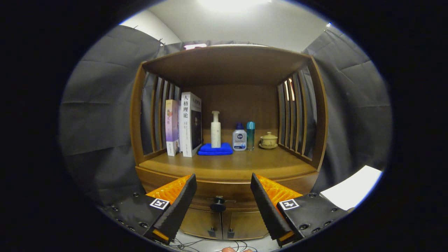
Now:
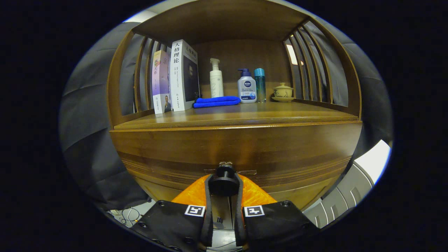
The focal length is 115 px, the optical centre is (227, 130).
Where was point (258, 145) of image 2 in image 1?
[237, 191]
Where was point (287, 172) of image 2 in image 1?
[255, 205]
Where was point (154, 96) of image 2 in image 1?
[168, 142]
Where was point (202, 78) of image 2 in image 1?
[204, 123]
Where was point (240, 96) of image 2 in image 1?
[233, 145]
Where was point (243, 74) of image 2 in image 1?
[237, 127]
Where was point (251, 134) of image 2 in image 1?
[234, 187]
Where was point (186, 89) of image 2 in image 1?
[193, 138]
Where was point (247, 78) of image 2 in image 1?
[240, 132]
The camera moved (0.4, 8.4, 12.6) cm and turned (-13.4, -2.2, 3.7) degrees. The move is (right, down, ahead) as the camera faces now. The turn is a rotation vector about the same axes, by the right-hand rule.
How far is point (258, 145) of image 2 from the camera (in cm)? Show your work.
In image 1: (237, 191)
Lens distortion: too large to triangulate
Depth by eye ≈ 14.0 cm
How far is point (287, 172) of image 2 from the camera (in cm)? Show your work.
In image 1: (255, 205)
Lens distortion: too large to triangulate
Depth by eye ≈ 14.6 cm
